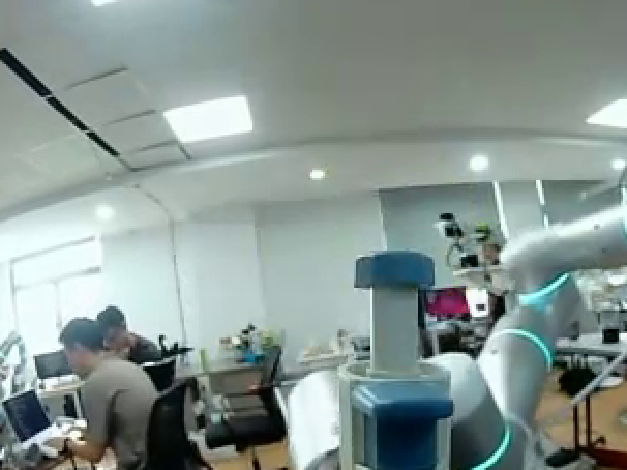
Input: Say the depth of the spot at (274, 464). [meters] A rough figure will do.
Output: 2.96 meters
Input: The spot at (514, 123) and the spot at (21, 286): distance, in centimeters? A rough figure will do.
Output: 631 centimeters
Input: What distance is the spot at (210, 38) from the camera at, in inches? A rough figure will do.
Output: 86 inches
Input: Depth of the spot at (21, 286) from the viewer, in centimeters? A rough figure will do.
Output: 512 centimeters
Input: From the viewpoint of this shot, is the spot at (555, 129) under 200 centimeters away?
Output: No
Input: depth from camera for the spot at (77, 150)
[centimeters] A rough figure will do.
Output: 307 centimeters
